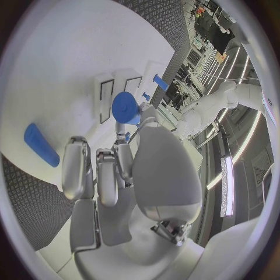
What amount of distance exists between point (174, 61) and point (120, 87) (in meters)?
0.32

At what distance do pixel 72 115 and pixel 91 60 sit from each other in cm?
5.2

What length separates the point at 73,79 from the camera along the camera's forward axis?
0.163ft

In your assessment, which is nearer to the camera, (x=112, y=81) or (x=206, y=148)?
(x=112, y=81)

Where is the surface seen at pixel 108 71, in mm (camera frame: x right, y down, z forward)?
(-35, -66, 77)

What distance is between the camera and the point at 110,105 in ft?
0.35

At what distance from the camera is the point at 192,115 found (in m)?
0.27

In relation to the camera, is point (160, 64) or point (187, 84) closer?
point (160, 64)

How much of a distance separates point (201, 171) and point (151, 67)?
298.4 centimetres

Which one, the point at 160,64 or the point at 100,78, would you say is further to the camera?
the point at 160,64

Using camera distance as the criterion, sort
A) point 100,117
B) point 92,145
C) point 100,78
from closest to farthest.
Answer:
point 100,78, point 100,117, point 92,145

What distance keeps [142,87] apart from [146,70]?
0.04 meters

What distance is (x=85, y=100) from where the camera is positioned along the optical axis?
7.6cm

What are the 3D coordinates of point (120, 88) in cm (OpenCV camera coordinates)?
(-2.3, -5.6, 9.6)

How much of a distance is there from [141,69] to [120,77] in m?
0.07

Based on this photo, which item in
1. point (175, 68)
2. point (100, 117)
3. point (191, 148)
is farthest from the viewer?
point (191, 148)

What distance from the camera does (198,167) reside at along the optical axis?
1.14 meters

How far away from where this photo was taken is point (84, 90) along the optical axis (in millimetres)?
67

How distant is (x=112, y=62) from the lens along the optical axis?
74mm

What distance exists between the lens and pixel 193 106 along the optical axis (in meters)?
0.28

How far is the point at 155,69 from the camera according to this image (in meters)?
0.17

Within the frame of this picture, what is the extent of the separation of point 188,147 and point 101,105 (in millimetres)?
1465

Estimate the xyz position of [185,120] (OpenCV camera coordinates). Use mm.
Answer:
(200, -62, 286)
